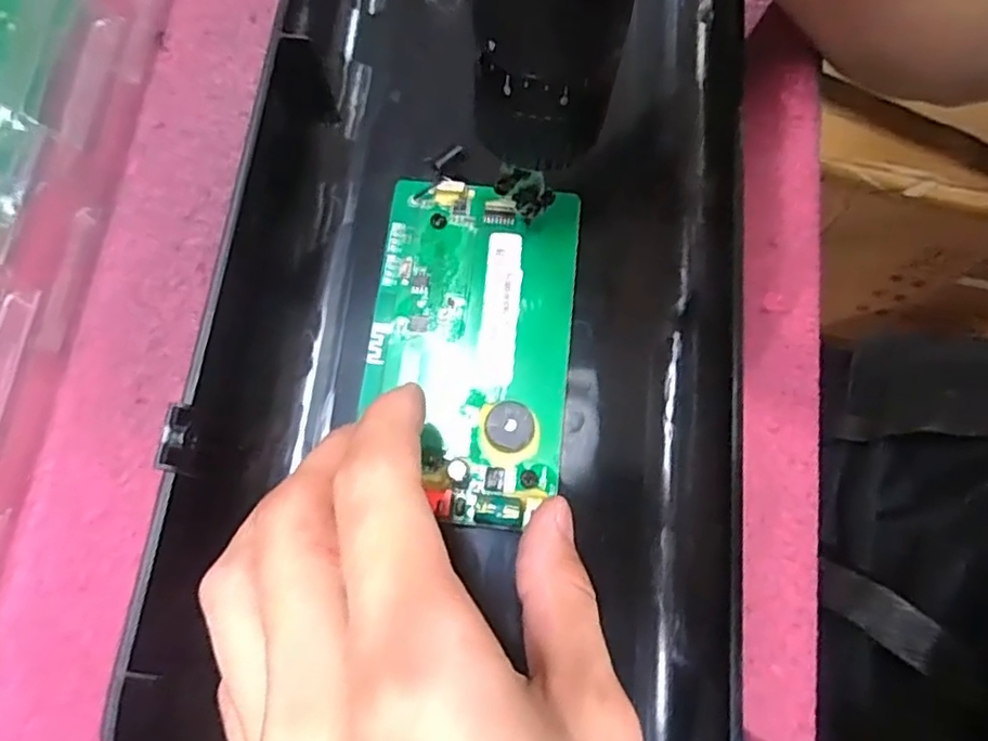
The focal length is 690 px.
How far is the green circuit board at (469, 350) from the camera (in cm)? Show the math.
Edge pixels: (507, 169), (475, 526)
Real size ~ 10.7 cm
Size in the image = sqrt((507 - 475)**2 + (526 - 169)**2) = 358 px
Depth = focal length * real size / size in the image = 690 * 10.7 / 358 = 20.6 cm
